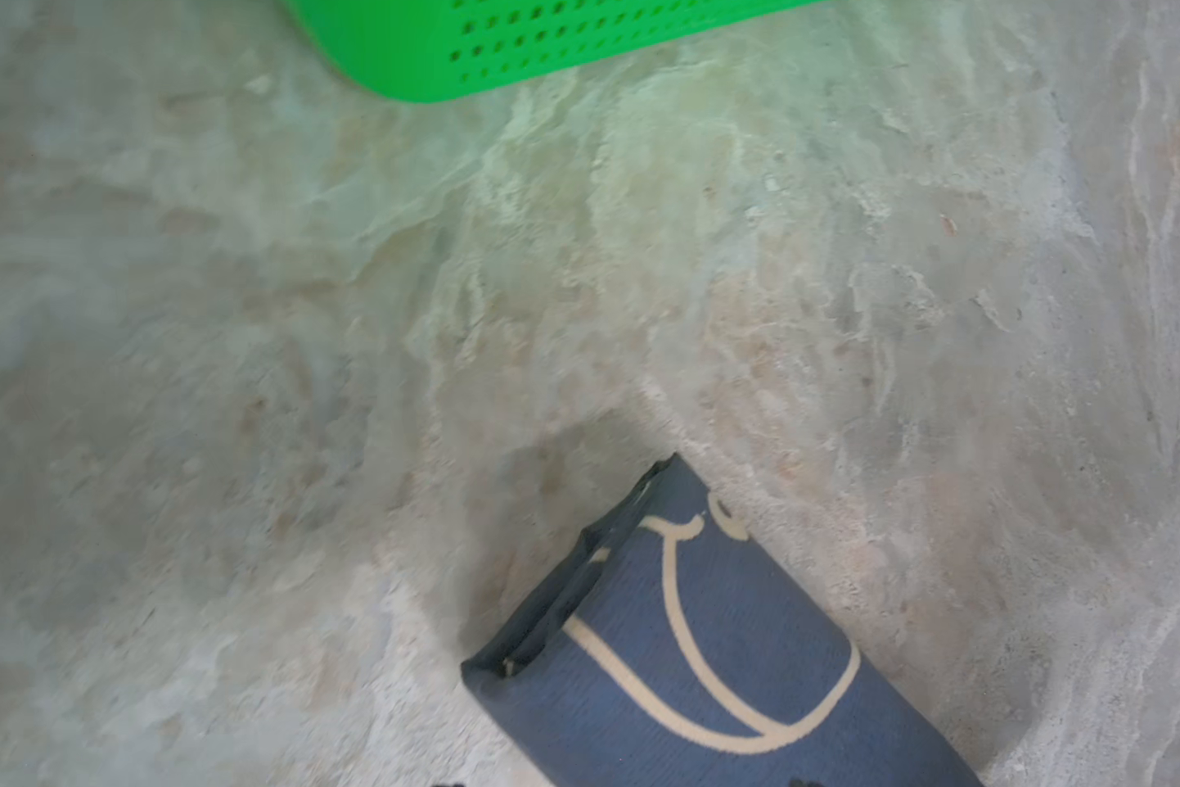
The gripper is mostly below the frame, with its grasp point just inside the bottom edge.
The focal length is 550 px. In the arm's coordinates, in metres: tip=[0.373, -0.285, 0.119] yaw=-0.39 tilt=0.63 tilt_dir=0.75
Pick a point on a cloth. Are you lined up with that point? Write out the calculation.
Cloth: at (671, 679)
Spot straight below the gripper: (578, 690)
Error right in the image: about 0.027 m
Error up in the image: about 0.000 m
Image right, in the arm's axes = (cos(yaw), sin(yaw)) = (cos(-0.39), sin(-0.39)) = (0.925, -0.380)
Image up, in the arm's axes = (-sin(yaw), cos(yaw)) = (0.380, 0.925)
Move = error right * image right + error up * image up = 0.027 * (0.925, -0.380) + 0.000 * (0.380, 0.925) = (0.025, -0.010) m
Goal = tip + move = (0.373, -0.285) + (0.025, -0.010) = (0.398, -0.295) m
Length of the move = sqrt(0.025^2 + (-0.010)^2) = 0.027 m
Lined up (within 0.02 m)? 0.027 >= 0.02, so no
